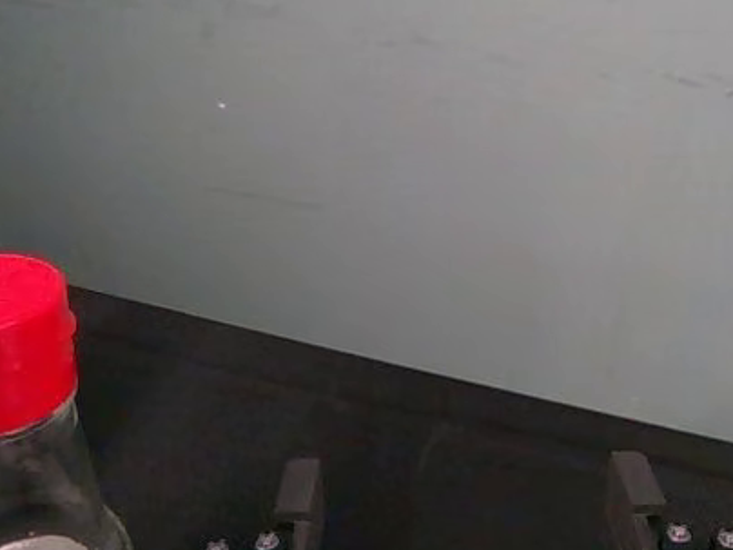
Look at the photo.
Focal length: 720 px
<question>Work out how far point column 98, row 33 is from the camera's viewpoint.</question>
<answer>70.6 cm</answer>
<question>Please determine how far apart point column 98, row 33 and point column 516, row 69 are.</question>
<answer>41.1 cm</answer>
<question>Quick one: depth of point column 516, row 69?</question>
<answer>61.2 cm</answer>
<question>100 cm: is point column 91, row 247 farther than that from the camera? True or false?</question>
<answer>false</answer>
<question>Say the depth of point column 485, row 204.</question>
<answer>67.7 cm</answer>
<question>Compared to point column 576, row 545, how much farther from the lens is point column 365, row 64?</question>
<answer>28.8 cm</answer>
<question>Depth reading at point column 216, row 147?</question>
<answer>72.7 cm</answer>
